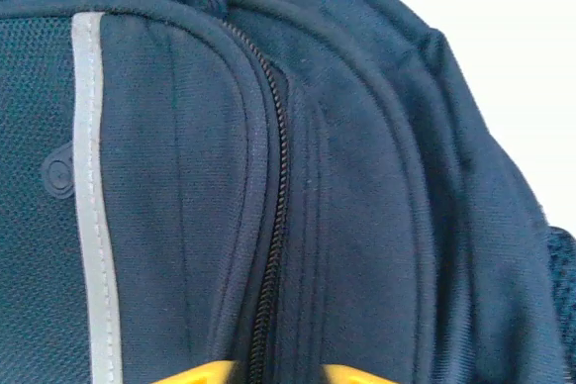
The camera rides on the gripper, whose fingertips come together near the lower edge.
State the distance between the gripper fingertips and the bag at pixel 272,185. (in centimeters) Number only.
5.3
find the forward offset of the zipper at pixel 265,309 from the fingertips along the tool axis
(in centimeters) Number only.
2.3
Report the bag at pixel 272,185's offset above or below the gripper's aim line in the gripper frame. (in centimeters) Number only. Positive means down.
-3.7
